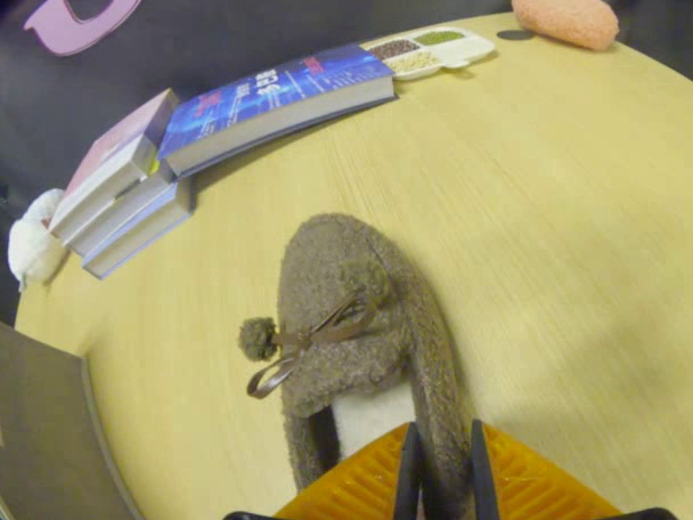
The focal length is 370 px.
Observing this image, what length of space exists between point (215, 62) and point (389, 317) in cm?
74.3

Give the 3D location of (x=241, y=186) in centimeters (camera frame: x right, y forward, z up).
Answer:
(-11.1, 36.7, 8.5)

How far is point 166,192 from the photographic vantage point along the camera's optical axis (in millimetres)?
362

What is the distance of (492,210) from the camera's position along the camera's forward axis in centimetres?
25.3

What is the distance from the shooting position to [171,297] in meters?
0.322

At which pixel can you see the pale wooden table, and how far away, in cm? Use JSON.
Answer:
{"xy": [629, 243], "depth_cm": 19.8}

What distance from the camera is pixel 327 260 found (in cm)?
19.9

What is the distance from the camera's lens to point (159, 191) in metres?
0.362

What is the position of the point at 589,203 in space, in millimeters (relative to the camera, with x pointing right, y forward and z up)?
(173, 227, 52)

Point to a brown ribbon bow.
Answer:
[293, 346]

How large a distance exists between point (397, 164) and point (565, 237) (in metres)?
0.158

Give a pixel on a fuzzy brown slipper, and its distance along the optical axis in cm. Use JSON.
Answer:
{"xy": [357, 323], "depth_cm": 16.0}

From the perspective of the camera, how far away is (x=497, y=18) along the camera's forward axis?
1.605ft

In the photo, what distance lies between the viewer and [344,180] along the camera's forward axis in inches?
12.54

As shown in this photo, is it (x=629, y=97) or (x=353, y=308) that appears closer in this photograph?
(x=353, y=308)

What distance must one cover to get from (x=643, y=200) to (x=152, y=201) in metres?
0.457

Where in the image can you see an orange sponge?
[564,11]

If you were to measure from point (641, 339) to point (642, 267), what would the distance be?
0.059m

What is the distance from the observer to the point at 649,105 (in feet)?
0.888

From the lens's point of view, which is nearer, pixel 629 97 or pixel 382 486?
pixel 382 486

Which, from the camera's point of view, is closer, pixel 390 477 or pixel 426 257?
pixel 390 477

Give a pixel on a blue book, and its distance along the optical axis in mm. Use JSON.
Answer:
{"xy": [275, 100], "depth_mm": 363}
